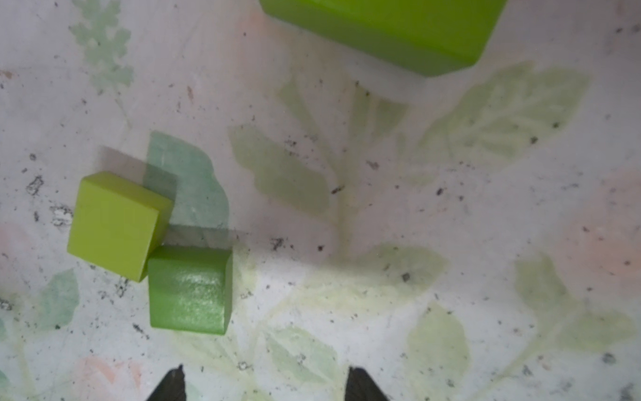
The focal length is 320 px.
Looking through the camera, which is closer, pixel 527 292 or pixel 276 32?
pixel 276 32

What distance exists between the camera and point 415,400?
147 millimetres

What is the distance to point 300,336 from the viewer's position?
13.6 cm

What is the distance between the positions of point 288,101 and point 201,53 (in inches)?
1.38

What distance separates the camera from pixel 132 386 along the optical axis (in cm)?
13.8

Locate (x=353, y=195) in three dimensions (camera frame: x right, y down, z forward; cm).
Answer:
(1.1, -0.2, 12.3)

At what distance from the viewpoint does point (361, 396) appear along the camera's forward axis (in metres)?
0.08

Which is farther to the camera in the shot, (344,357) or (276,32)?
(344,357)

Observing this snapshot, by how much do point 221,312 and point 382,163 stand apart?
0.08m

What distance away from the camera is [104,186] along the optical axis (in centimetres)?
10.2

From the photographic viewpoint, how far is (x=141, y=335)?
0.433 ft

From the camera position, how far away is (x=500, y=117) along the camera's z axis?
0.12 m

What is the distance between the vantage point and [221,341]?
13.5 centimetres

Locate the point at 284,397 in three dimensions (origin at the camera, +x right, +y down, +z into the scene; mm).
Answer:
(-17, 85, 143)

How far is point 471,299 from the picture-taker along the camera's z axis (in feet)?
0.45

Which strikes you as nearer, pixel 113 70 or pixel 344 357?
pixel 113 70

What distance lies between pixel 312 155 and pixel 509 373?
11.8 centimetres

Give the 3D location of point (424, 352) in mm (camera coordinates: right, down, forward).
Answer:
(42, 60, 141)

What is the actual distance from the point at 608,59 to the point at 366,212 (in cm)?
8.6

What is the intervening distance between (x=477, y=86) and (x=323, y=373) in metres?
0.12

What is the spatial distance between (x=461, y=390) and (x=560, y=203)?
0.265ft
